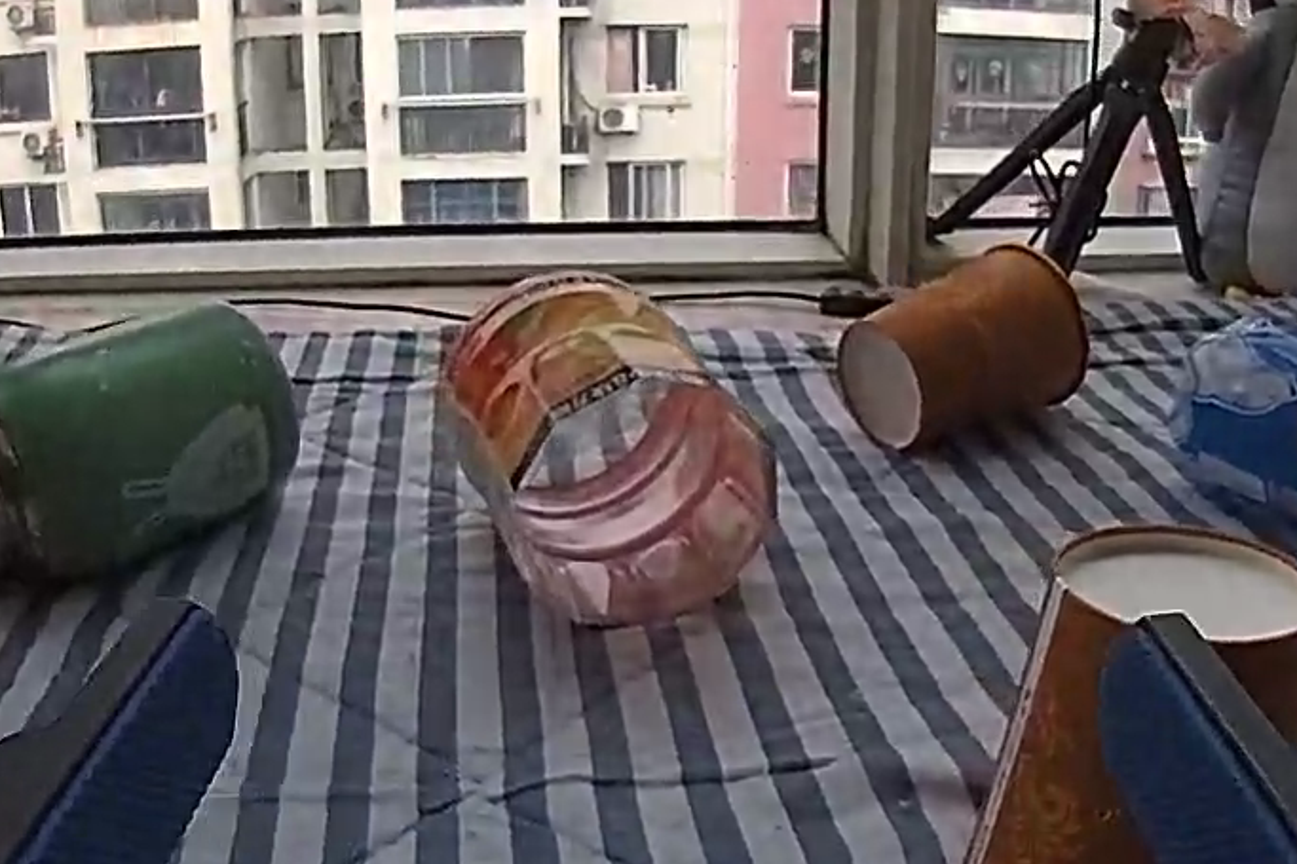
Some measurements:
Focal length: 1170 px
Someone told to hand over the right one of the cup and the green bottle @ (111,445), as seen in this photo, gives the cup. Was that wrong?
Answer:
no
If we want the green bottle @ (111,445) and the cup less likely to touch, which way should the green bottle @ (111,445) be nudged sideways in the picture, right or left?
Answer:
left
